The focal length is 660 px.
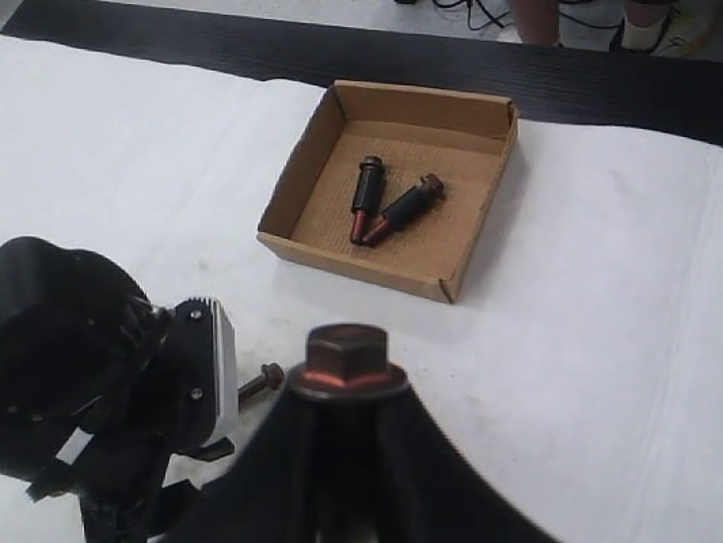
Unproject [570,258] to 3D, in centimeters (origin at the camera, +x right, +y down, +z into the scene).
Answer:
(14.2, -0.9, 45.6)

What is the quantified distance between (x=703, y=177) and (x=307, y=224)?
11.24 inches

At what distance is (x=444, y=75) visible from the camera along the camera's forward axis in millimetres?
563

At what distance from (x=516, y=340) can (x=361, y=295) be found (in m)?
0.116

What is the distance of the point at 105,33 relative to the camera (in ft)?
2.425

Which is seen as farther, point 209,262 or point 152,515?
point 209,262

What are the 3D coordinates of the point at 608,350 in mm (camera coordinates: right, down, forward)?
(153, 49, 423)

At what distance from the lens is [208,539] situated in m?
0.070

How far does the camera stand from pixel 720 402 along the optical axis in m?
0.392

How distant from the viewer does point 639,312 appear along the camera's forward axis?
0.427 m

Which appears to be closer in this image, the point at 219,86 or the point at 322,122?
the point at 322,122

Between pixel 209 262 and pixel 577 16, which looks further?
pixel 577 16

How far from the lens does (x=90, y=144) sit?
0.660 meters

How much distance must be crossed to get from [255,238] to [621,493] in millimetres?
293

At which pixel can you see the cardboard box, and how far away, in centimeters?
(425, 105), 51.4 centimeters

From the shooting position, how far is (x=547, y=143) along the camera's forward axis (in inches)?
19.73

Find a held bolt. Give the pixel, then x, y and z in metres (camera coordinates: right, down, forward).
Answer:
(346, 357), at (-0.002, 0.014, 0.106)

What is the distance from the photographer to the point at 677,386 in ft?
1.320

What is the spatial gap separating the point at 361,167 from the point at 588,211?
0.173 metres
